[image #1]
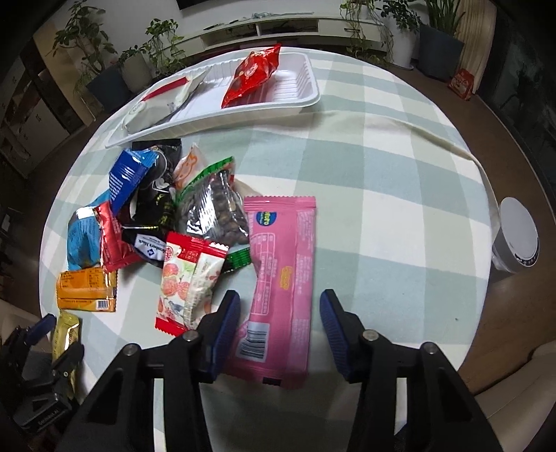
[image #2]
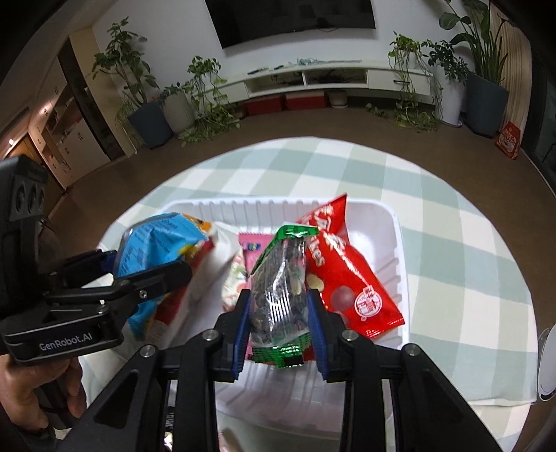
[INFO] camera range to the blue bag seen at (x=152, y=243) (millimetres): 140
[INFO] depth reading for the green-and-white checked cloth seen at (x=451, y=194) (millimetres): 206
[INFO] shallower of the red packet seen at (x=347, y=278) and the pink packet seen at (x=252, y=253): red packet
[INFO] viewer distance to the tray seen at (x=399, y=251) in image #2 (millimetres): 152
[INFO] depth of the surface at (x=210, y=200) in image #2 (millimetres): 236
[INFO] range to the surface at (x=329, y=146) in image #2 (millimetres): 310
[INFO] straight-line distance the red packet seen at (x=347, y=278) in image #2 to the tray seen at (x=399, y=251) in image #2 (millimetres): 56
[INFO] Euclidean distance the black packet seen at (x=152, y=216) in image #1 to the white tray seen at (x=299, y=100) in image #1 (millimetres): 158
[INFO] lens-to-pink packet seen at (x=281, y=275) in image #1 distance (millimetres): 129
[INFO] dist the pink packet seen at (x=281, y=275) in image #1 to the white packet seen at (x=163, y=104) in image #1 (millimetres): 275
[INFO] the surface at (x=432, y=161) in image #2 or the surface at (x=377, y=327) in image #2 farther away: surface at (x=432, y=161) in image #2
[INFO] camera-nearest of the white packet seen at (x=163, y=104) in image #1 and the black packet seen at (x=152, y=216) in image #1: black packet
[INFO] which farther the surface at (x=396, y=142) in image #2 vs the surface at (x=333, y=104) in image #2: surface at (x=333, y=104) in image #2
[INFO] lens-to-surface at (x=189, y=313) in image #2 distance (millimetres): 188
